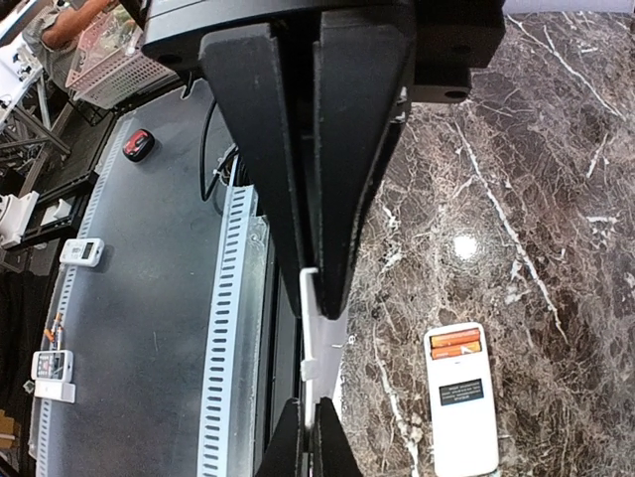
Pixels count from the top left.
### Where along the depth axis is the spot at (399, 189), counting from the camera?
366 millimeters

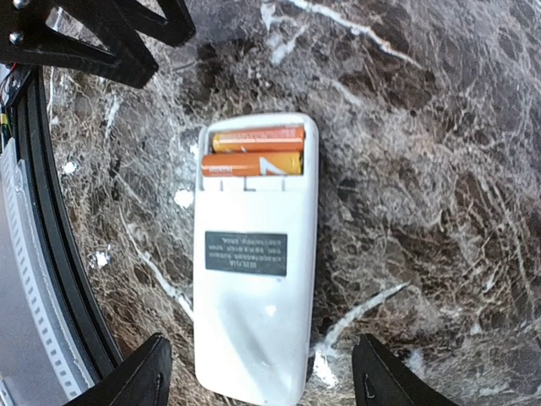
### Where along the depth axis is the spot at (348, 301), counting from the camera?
118 millimeters

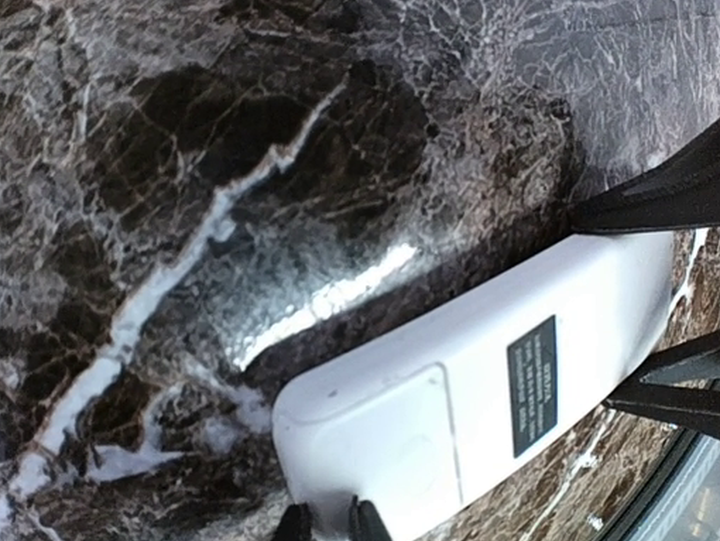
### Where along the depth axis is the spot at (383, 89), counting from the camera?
96 millimeters

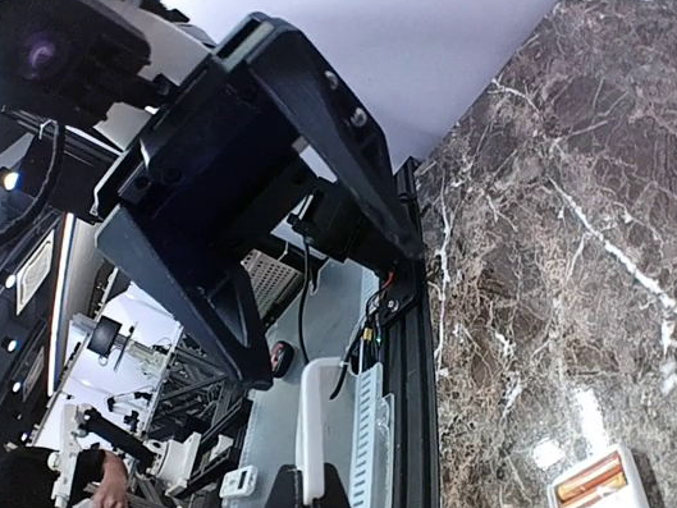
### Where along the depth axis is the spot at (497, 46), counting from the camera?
545 millimeters

